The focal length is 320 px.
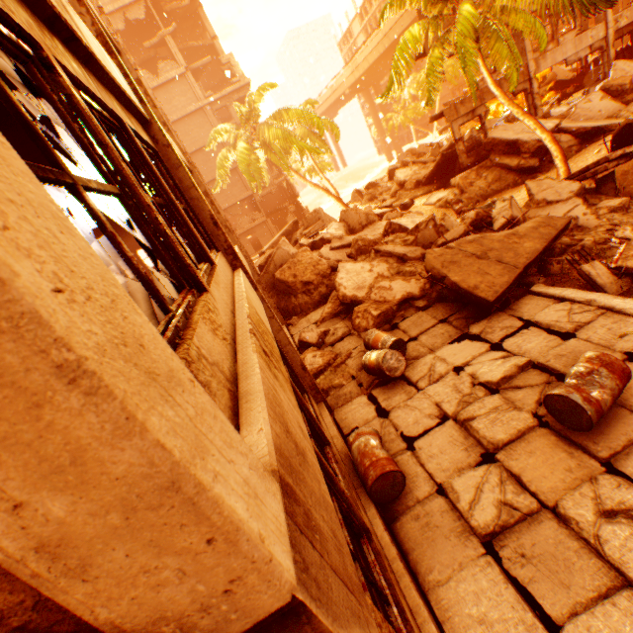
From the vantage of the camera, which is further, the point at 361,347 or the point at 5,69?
the point at 361,347

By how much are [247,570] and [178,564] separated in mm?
136

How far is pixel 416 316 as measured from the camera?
8.20 m

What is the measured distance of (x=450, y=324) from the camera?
743 centimetres

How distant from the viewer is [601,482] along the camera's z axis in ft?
11.2

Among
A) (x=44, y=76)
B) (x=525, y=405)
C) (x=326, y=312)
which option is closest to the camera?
(x=44, y=76)

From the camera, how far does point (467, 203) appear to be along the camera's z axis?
15617 millimetres

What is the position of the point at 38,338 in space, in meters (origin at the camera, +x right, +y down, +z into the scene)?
(-0.37, 0.03, 0.43)

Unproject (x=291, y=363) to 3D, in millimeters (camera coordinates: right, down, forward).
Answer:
(-469, 874, 5887)

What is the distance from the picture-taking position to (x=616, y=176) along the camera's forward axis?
10727 mm

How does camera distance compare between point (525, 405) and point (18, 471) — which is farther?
point (525, 405)

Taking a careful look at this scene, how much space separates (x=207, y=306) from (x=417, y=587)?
378 cm

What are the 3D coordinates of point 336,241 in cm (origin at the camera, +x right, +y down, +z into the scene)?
(85, -313, 1326)

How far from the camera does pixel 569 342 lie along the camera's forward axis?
5.18 metres

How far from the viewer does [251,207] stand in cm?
4528

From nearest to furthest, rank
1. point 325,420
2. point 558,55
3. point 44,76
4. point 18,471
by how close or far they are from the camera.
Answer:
point 18,471 < point 44,76 < point 325,420 < point 558,55

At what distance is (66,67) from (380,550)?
471 cm

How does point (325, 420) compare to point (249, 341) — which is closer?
point (249, 341)

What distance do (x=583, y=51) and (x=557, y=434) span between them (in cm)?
2278

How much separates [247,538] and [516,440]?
477cm

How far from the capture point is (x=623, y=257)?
6.02m

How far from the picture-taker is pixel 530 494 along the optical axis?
371 centimetres

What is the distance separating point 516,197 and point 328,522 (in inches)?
636
